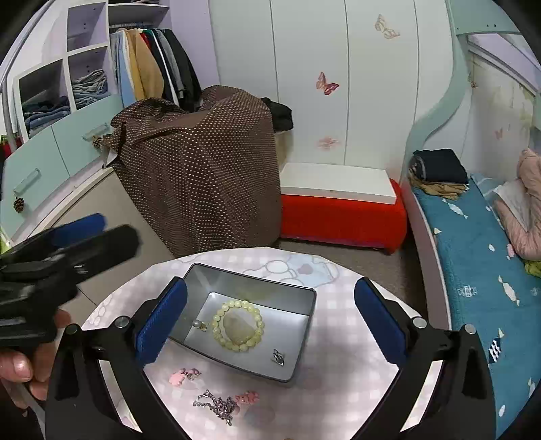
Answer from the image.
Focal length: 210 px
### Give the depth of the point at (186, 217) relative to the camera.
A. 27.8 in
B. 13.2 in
A.

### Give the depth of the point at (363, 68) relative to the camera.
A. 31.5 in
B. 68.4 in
A.

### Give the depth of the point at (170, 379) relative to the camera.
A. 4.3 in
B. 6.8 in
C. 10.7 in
B.

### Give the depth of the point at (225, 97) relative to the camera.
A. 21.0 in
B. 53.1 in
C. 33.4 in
C.

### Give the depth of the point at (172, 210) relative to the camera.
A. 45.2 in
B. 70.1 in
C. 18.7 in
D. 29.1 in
D.

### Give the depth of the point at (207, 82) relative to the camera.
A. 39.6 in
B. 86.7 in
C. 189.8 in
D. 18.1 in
A.

